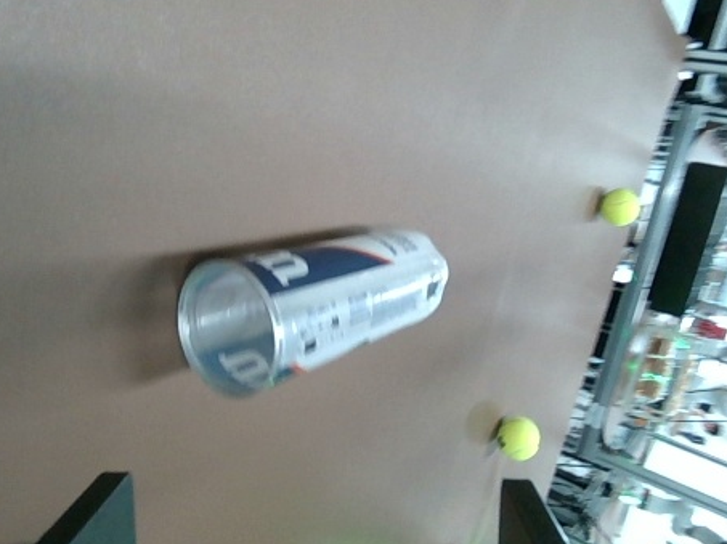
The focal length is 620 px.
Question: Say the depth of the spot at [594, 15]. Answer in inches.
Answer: ~32.0 in.

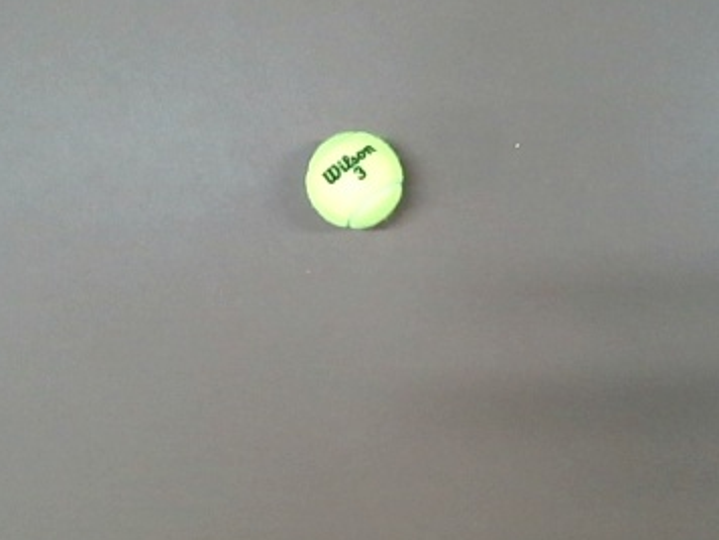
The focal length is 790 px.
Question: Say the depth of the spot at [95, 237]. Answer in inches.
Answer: ~24.3 in.

